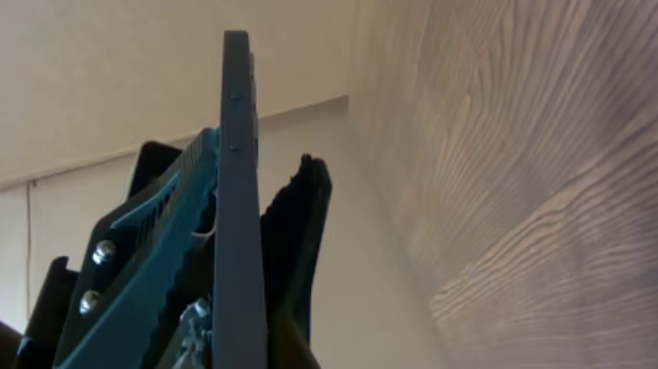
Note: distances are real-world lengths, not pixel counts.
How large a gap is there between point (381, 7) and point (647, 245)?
412 millimetres

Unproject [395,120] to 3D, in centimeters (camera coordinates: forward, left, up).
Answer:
(73.7, -9.0, 9.0)

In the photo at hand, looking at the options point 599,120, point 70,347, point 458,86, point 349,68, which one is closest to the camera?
point 70,347

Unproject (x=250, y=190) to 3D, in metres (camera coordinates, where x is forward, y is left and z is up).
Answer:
(0.098, 0.015, -0.001)

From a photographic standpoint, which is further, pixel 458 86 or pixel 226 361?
pixel 458 86

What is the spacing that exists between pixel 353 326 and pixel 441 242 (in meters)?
0.258

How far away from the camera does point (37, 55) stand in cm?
63.2

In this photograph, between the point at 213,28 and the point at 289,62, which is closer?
the point at 213,28

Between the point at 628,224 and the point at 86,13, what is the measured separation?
58.4 centimetres

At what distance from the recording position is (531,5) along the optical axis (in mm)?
366

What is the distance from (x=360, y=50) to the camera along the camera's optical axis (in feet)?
2.594

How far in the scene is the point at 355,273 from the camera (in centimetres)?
93.5

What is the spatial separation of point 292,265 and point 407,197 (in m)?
0.675

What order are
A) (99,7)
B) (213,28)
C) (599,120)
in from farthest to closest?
1. (213,28)
2. (99,7)
3. (599,120)

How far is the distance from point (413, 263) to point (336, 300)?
0.473ft

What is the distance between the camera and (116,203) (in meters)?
0.954

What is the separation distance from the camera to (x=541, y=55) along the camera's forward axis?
376 mm

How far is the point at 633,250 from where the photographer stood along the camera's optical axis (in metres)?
0.360

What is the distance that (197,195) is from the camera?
134 mm

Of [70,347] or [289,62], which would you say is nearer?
[70,347]

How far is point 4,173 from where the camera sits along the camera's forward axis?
0.863 meters

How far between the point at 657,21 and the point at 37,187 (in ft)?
3.363

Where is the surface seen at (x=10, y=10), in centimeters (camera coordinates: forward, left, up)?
(55.4, 37.3, 20.4)
